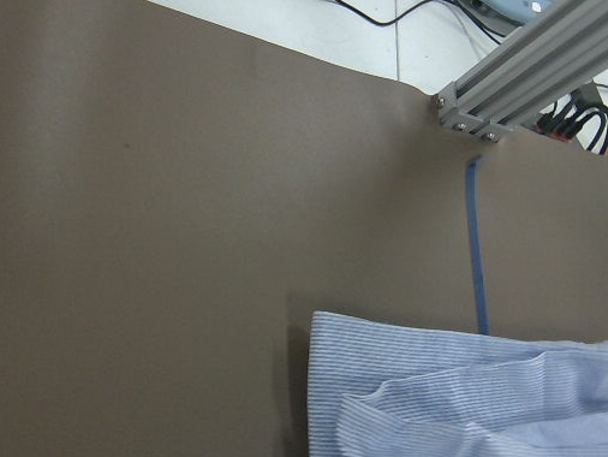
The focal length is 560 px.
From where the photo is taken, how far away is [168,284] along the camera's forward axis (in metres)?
0.335

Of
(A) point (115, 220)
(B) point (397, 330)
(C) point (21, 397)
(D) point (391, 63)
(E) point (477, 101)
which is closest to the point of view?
(C) point (21, 397)

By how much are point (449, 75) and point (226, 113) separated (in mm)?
378

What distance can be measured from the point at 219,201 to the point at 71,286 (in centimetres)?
10.6

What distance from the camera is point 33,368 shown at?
289mm

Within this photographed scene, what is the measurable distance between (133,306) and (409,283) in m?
0.199

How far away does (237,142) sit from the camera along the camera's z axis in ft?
1.277

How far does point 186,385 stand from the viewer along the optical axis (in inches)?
12.59

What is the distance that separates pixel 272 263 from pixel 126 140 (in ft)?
0.401

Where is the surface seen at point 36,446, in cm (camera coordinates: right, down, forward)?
(-13.5, 11.0, 27.8)

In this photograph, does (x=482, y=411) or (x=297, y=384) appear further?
(x=482, y=411)

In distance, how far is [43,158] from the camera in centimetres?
32.8

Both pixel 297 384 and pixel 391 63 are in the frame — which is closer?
pixel 297 384

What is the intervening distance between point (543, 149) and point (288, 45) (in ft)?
0.896

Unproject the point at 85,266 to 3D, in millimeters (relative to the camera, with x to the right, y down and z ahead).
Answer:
(-124, 22, 318)

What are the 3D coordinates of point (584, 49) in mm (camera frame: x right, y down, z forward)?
(191, -121, 383)

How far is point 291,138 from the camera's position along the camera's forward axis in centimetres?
41.0

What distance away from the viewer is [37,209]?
31.6cm

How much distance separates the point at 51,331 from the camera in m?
0.299

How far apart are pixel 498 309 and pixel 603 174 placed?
0.740 feet

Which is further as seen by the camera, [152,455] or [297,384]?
[297,384]

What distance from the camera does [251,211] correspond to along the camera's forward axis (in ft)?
1.233

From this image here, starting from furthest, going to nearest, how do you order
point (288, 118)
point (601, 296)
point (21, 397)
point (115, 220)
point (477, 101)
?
point (601, 296) → point (477, 101) → point (288, 118) → point (115, 220) → point (21, 397)
